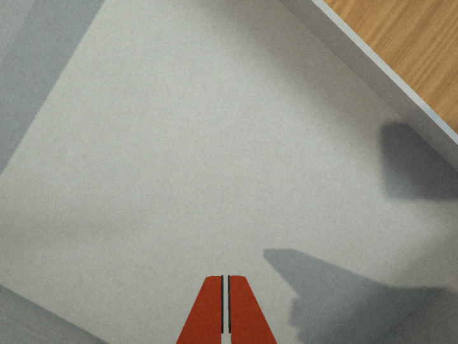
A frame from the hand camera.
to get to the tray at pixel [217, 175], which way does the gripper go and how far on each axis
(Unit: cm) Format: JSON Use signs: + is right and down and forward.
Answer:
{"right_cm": -0.4, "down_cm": -2.8, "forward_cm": 4.9}
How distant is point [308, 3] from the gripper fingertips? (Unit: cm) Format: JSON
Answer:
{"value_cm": 11.9}
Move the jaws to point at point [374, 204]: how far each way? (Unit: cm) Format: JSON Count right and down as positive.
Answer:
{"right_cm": 8.7, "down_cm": -1.0}
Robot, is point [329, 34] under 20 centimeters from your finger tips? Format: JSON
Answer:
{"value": true}
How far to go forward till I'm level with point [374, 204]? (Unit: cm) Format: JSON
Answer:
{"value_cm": 4.6}
